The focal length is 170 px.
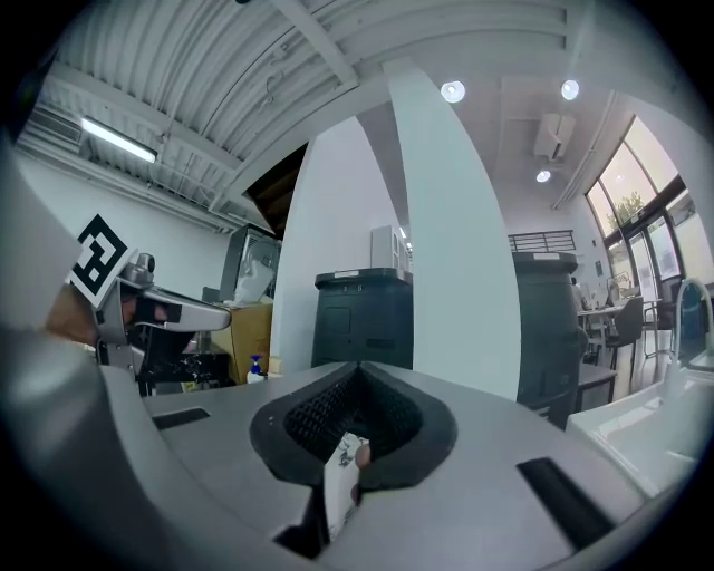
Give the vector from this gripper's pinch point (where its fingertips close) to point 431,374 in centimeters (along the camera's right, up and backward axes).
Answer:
(15.4, -13.8, -19.6)

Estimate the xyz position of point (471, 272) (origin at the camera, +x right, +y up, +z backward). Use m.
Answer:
(0.228, 0.015, -0.305)

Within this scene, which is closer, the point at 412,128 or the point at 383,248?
the point at 412,128

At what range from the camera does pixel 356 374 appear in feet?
0.330

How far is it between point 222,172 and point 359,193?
2.040 m

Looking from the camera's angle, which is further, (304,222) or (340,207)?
(340,207)

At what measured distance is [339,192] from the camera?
152.9 cm

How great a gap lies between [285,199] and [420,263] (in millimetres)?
2373

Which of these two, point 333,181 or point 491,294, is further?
point 333,181

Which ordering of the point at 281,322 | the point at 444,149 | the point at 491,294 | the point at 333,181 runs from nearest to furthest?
the point at 491,294 → the point at 444,149 → the point at 281,322 → the point at 333,181

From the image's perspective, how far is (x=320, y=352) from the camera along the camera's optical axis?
2.701 ft

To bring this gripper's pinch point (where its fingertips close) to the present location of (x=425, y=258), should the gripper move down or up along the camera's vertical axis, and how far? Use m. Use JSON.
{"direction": "up", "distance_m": 0.102}

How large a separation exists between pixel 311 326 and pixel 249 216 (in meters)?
2.719

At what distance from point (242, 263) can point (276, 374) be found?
1.457m

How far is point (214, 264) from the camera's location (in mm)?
2707

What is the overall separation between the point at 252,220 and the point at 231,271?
173.6 centimetres

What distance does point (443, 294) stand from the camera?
325mm

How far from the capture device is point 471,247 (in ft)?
1.026

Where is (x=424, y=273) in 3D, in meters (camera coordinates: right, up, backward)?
(0.143, 0.014, -0.353)

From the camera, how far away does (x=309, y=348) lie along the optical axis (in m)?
1.049

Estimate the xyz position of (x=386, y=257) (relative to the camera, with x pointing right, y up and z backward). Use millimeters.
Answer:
(323, 272, -1942)

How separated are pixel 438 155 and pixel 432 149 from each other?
3.5 centimetres

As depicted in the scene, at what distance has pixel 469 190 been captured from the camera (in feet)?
1.089

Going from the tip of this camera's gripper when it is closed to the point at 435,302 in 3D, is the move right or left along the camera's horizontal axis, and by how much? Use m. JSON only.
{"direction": "right", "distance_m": 0.166}

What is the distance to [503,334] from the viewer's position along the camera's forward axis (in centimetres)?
25.3

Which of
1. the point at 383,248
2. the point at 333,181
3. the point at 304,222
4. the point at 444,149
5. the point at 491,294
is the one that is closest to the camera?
the point at 491,294

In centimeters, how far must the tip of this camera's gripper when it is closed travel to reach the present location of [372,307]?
65.3
